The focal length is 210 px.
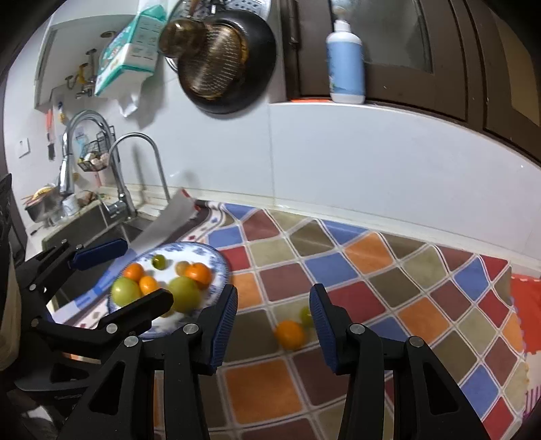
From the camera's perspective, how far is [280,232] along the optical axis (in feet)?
1.33

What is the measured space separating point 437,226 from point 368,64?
1.041 feet

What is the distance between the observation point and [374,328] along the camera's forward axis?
0.724 feet

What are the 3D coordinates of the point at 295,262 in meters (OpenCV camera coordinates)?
(0.036, 0.049, 0.342)

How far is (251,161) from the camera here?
39.6 cm

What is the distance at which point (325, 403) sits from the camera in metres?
0.15

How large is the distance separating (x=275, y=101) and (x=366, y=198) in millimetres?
239

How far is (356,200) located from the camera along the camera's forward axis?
1.126ft

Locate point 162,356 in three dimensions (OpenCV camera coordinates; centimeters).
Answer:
(-4.3, 4.8, 6.2)

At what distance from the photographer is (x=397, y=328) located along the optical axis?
21.4cm

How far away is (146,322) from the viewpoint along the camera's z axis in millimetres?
94

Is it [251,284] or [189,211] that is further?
[189,211]

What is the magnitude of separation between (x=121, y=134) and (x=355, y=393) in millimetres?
857

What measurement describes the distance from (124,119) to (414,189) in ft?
2.74

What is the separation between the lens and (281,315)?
25.4 centimetres

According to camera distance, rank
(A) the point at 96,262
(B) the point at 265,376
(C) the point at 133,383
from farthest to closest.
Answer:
(B) the point at 265,376
(A) the point at 96,262
(C) the point at 133,383

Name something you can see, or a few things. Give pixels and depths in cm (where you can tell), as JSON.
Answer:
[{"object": "pan", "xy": [223, 58], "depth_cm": 25.0}, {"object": "paper sheet", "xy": [169, 220], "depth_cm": 42.8}, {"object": "steel sink", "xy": [88, 223]}, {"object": "small green fruit", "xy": [306, 315]}, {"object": "bottle", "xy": [347, 64], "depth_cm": 23.0}, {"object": "blue-and-white plate", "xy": [221, 267], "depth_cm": 32.0}]

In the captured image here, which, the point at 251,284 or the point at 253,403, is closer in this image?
the point at 253,403
